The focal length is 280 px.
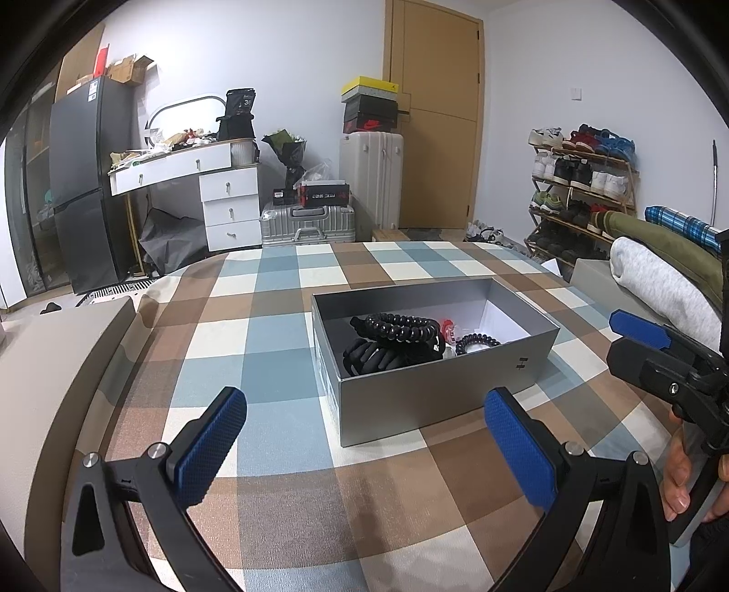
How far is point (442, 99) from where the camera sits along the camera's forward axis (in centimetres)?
170.3

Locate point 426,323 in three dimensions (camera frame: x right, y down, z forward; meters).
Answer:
(0.043, 0.009, 0.196)

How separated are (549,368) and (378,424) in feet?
0.646

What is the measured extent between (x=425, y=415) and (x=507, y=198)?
221.4 cm

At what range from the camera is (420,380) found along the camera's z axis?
0.512 ft

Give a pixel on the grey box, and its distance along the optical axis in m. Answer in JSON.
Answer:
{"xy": [438, 401], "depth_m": 0.174}

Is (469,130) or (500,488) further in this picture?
(469,130)

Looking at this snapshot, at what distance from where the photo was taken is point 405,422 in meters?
0.176

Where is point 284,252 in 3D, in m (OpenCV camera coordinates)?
(-0.145, -0.105, 0.480)

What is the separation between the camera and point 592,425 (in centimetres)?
17.3

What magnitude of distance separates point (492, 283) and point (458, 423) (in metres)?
0.149

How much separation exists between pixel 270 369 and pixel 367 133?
4.935 ft

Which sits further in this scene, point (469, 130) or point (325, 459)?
point (469, 130)

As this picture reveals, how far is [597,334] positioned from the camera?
294mm

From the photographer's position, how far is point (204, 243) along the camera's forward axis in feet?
4.837

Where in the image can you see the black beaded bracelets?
(401, 326)

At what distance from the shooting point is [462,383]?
0.173 meters

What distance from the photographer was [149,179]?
1.102m

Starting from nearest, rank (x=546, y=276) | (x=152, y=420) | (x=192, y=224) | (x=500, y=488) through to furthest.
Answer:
(x=500, y=488) → (x=152, y=420) → (x=546, y=276) → (x=192, y=224)
